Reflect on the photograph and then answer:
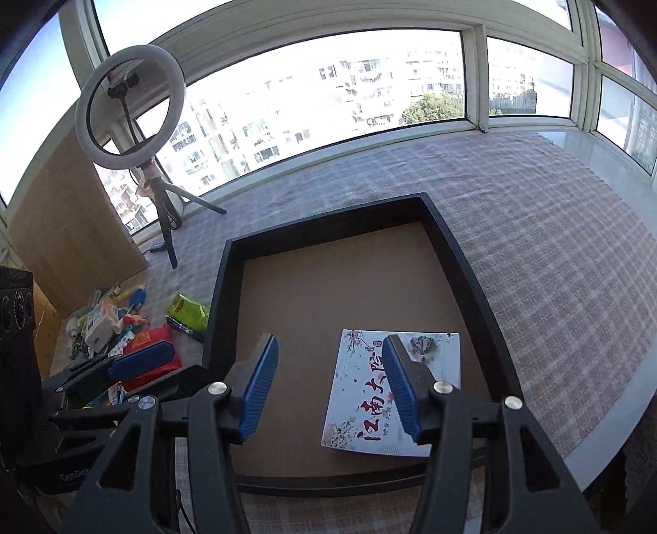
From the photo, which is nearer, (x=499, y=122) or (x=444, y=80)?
(x=444, y=80)

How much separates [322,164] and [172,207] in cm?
37.4

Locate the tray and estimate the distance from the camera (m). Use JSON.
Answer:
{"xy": [464, 263], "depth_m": 0.257}

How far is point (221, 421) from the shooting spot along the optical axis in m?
0.06

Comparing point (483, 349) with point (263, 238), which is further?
point (263, 238)

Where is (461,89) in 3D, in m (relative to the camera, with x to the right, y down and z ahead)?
(0.371, -0.517, 0.497)

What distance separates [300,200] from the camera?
0.49m

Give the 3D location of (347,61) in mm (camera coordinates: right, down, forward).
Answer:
(40, -482, 425)

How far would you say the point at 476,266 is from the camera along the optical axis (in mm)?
304

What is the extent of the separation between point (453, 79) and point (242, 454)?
891 millimetres

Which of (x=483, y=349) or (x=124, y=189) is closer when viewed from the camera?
(x=483, y=349)

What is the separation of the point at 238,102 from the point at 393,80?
0.37m

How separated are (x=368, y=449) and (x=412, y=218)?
323 mm

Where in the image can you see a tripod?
[131,106]

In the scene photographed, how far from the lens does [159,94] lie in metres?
0.33

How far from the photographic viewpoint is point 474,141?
0.52m

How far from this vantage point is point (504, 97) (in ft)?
1.67

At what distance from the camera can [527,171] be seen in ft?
1.33

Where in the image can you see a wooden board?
(65, 230)

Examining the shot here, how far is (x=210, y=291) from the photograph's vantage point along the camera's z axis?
1.289 feet
